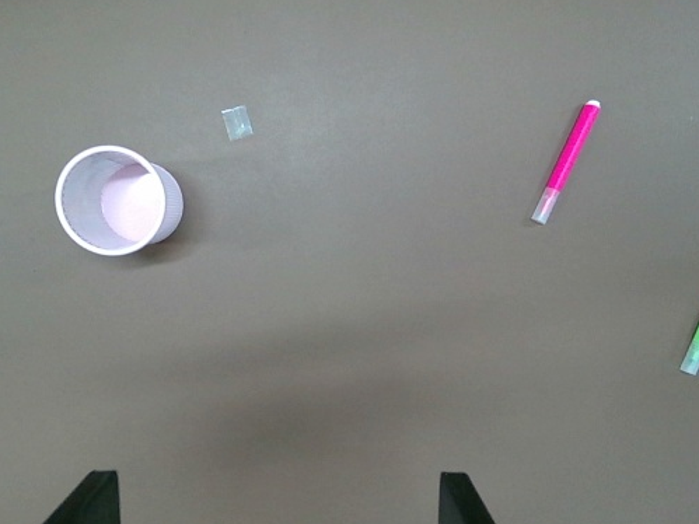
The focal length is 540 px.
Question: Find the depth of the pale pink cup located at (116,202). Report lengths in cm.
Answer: 51.5 centimetres.

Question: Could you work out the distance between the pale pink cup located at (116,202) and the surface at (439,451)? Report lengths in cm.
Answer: 42.0 centimetres.

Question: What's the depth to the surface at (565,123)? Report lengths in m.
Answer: 0.564 metres.

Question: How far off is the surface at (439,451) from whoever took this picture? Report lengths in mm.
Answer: 583 millimetres.

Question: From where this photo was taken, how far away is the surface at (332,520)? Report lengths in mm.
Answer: 578 millimetres.

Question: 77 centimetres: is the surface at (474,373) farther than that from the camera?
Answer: No.

